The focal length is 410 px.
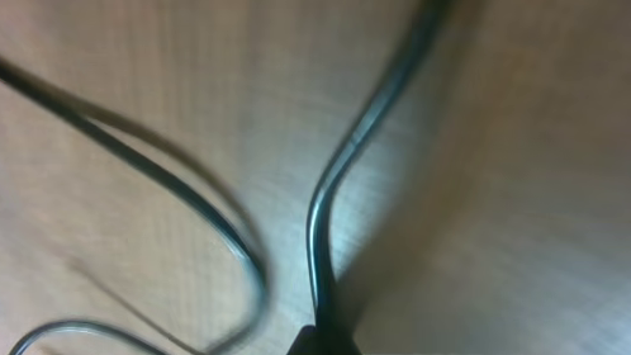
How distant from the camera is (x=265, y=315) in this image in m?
0.109

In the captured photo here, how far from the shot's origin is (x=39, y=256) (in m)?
0.165

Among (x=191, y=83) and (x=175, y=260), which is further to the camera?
(x=175, y=260)

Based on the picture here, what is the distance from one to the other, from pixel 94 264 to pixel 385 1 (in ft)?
0.444

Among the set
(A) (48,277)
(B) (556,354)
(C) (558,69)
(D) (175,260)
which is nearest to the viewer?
(C) (558,69)

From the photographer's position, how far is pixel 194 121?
86 millimetres

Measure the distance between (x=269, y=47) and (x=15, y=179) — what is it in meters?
0.119

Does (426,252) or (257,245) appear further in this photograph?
(257,245)

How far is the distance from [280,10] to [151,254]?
0.283 feet

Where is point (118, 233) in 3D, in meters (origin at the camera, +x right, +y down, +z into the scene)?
(-0.060, 0.017, 0.125)

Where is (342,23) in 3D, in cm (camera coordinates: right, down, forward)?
(0.4, -2.2, 6.1)

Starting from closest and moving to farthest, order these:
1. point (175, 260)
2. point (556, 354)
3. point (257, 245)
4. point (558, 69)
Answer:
1. point (558, 69)
2. point (556, 354)
3. point (257, 245)
4. point (175, 260)

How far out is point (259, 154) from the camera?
0.267 ft

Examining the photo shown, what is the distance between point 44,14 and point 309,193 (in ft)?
0.230

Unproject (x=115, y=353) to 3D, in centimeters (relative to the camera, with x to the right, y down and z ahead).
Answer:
(-8.9, 7.8, 18.1)

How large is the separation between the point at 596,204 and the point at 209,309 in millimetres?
103

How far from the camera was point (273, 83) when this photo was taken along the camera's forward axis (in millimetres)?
72

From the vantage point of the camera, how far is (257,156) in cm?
8.2

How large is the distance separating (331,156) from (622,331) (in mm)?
55

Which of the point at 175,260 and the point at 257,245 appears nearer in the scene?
the point at 257,245

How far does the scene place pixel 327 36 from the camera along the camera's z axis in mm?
63

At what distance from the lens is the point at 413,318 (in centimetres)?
8.3

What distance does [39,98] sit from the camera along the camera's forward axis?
108 mm
